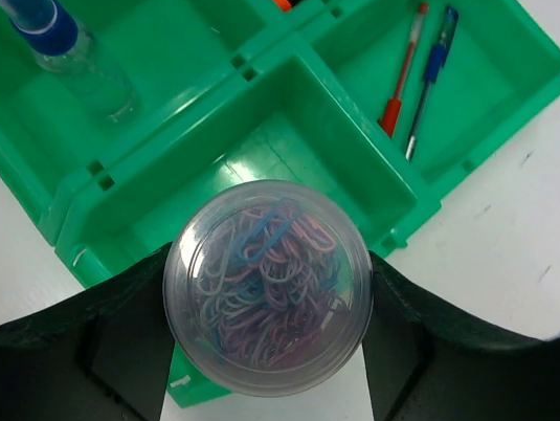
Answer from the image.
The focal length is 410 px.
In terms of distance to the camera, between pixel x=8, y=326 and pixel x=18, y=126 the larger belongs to pixel x=18, y=126.
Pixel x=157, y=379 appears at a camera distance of 11.7 cm.
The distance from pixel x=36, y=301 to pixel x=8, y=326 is 21.5 cm.
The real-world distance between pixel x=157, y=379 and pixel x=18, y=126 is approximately 21.7 cm.
